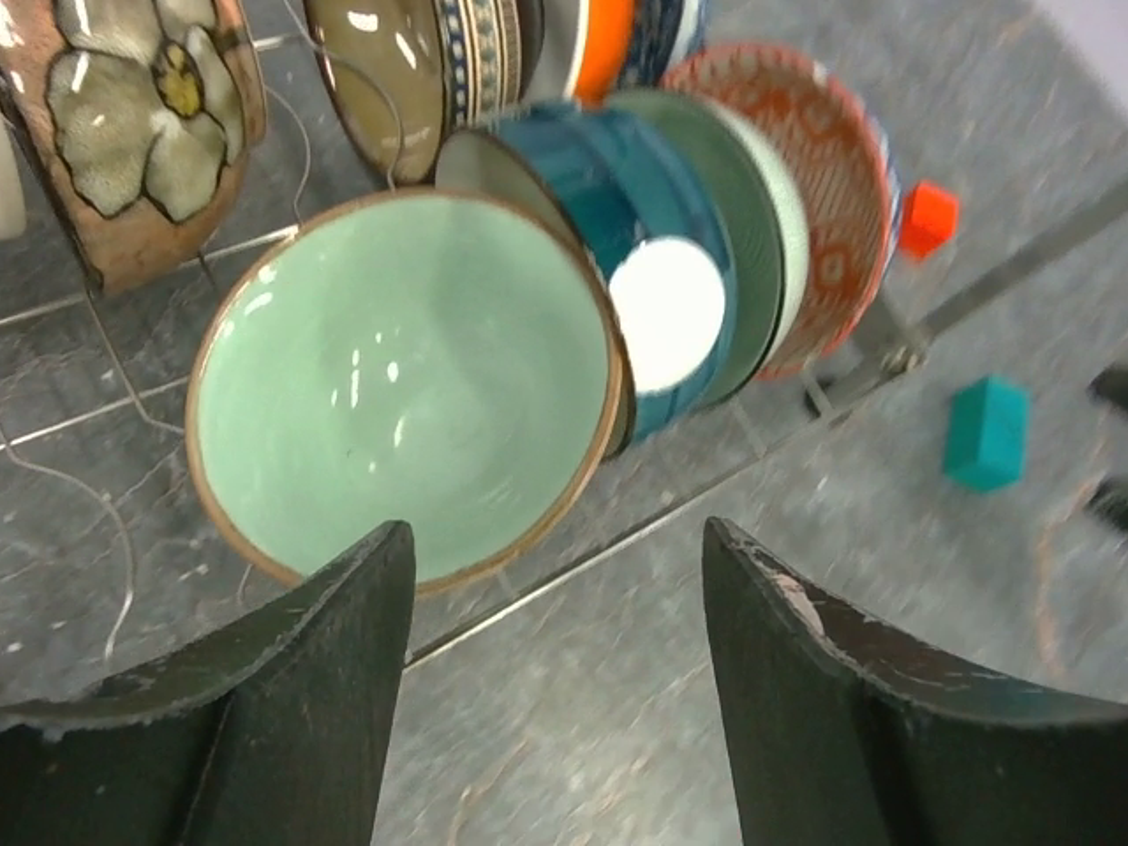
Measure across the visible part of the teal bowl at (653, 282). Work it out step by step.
Physical size ≈ 9.3 cm
Opposite edges: (518, 113), (716, 376)
Apparent size = sqrt((716 - 518)^2 + (376 - 113)^2) = 329 px
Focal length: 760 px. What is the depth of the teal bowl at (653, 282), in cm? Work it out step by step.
Distance from the camera = focal length * physical size / apparent size = 760 * 9.3 / 329 = 21.5 cm
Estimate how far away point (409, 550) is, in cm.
14.4
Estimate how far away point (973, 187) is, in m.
0.457
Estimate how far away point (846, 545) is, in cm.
34.9
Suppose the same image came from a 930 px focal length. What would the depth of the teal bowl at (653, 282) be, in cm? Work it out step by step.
Distance from the camera = focal length * physical size / apparent size = 930 * 9.3 / 329 = 26.3 cm
